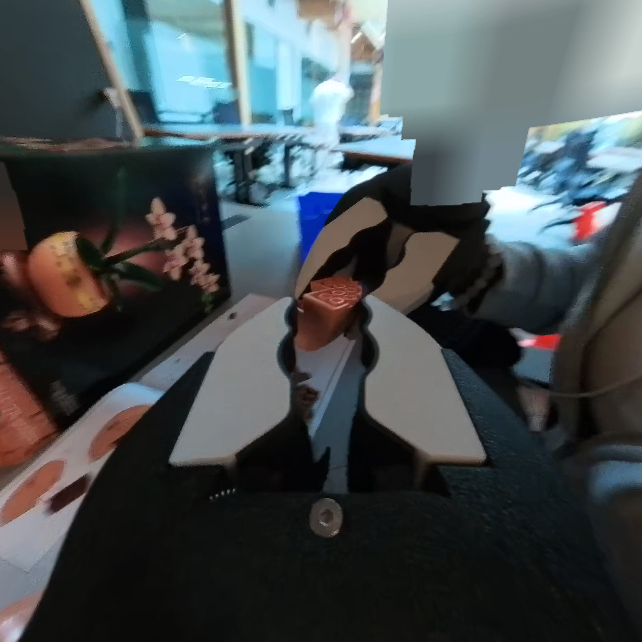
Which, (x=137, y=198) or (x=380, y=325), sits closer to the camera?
(x=380, y=325)

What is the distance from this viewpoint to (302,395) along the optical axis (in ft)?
0.87

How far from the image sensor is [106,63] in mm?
323

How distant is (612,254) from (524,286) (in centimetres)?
8.2

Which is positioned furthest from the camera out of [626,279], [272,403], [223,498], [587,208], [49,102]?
[587,208]

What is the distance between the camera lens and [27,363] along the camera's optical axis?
19.8cm

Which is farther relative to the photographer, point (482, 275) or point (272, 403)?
point (482, 275)

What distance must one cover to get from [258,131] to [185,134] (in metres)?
1.06

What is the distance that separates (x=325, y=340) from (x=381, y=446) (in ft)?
0.25

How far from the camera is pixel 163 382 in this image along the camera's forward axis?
27.7 centimetres

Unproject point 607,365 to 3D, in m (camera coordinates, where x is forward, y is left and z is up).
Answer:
(0.179, -0.183, -0.029)

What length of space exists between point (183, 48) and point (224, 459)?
218.19 inches

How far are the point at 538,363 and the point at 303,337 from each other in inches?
17.48

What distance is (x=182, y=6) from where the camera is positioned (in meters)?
3.61

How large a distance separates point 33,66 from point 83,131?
0.05m

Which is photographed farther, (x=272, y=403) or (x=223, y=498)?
(x=272, y=403)

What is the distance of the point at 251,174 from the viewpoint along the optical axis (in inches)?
146.03

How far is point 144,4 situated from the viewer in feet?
11.65

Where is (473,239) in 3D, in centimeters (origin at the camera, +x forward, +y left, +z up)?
(17.5, -9.4, 5.0)

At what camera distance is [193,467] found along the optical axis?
2.47 inches

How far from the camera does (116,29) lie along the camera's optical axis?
11.752 ft

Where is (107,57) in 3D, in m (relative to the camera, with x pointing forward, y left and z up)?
(0.323, 0.239, 0.295)

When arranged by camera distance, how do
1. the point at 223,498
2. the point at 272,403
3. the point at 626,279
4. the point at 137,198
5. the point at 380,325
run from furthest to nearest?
1. the point at 137,198
2. the point at 626,279
3. the point at 380,325
4. the point at 272,403
5. the point at 223,498
